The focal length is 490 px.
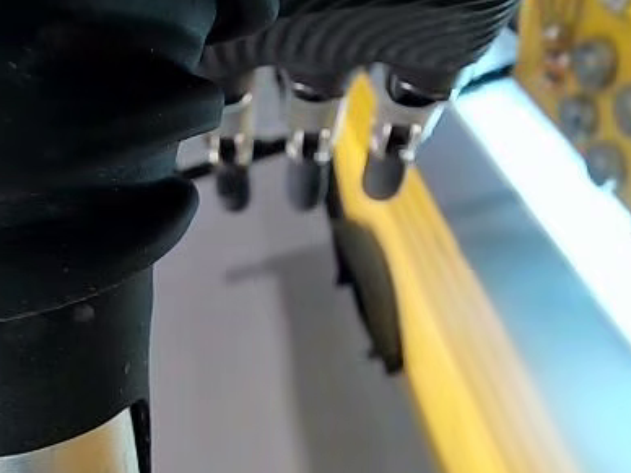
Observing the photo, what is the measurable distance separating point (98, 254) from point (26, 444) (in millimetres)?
33

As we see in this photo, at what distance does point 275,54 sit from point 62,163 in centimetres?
7.0

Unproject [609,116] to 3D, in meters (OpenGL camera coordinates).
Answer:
(0.444, 0.183, -0.852)

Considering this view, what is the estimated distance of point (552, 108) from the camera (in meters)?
0.980

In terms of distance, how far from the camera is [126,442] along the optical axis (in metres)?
0.075

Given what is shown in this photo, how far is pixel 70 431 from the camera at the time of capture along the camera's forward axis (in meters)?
0.066

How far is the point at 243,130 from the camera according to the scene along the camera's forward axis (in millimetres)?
160

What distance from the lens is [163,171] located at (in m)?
0.066

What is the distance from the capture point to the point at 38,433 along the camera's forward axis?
0.210 feet

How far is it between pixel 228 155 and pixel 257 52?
63 millimetres

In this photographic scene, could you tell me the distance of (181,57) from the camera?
0.203 feet

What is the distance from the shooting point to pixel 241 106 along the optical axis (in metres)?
0.147

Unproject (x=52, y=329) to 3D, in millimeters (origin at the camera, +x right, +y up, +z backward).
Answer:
(-33, -12, -59)

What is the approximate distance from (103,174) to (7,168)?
0.012 m

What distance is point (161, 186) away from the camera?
6.5 cm

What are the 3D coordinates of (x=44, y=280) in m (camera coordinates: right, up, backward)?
(-0.030, -0.005, -0.051)

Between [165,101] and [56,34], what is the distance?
13mm
